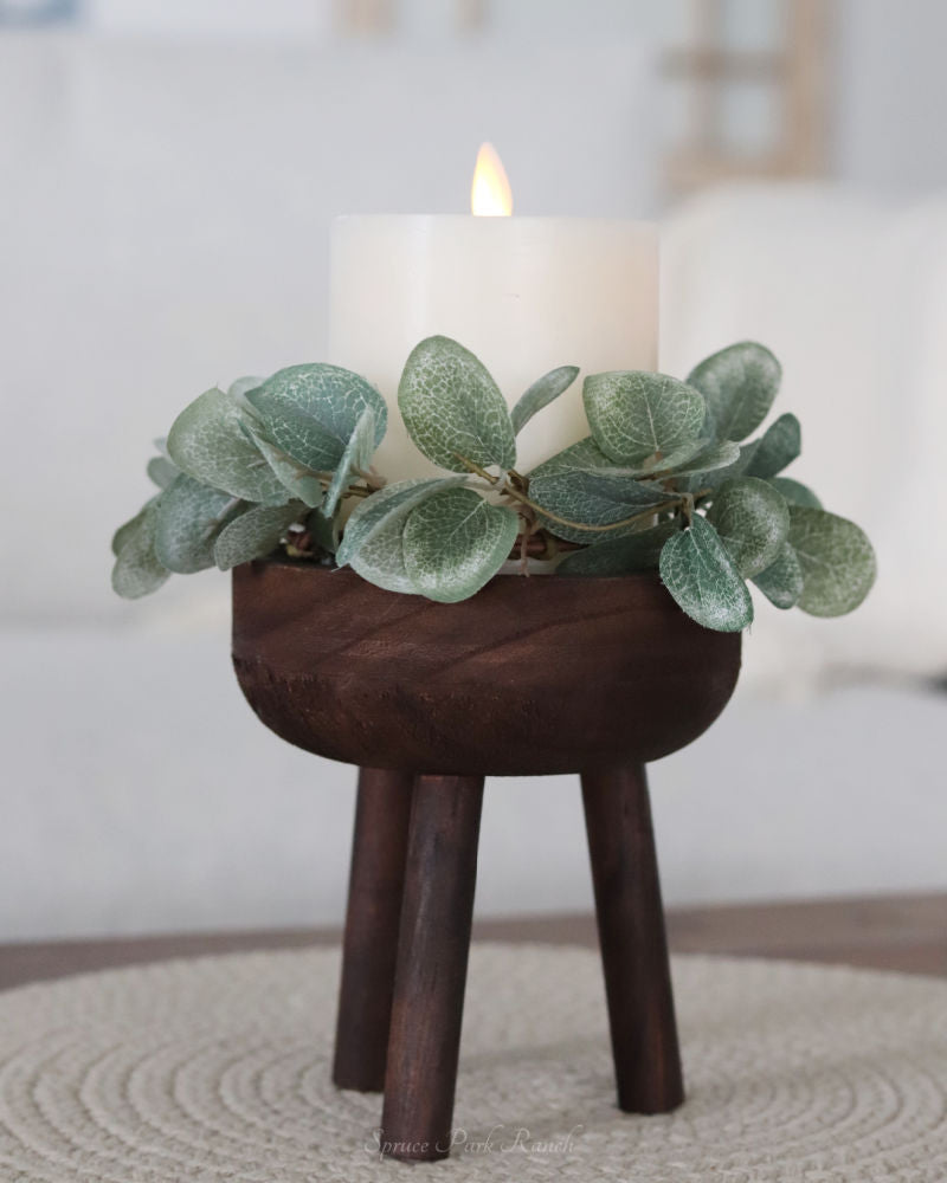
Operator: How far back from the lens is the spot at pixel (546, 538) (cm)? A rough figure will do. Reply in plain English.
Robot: The distance between the lens and the spot at pixel (546, 538) is 68 centimetres.
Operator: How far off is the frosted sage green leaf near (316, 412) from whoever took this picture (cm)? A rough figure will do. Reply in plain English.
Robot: The frosted sage green leaf near (316, 412) appears at a camera distance of 66 centimetres.
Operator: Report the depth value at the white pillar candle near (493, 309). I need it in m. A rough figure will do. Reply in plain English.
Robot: Looking through the camera, the white pillar candle near (493, 309) is about 0.69 metres away.
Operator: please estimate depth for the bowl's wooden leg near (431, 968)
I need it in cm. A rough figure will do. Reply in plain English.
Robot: The camera is separated from the bowl's wooden leg near (431, 968) by 68 centimetres.
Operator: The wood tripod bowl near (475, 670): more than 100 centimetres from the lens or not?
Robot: No.
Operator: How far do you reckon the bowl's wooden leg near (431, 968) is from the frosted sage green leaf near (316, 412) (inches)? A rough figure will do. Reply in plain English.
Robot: In the real scene, the bowl's wooden leg near (431, 968) and the frosted sage green leaf near (316, 412) are separated by 6 inches, point to point.
